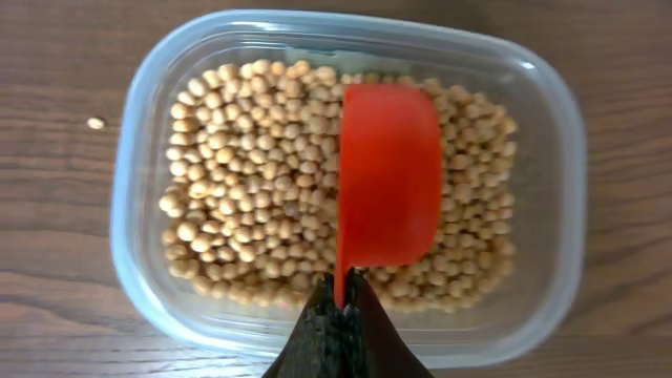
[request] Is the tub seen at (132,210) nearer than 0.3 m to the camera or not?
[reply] Yes.
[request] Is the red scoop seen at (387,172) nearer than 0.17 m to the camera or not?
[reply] Yes.
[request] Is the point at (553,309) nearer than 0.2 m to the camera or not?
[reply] Yes.
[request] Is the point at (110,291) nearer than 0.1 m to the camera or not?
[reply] No.
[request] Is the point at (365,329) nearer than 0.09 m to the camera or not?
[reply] Yes.
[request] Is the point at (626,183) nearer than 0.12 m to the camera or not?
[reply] No.
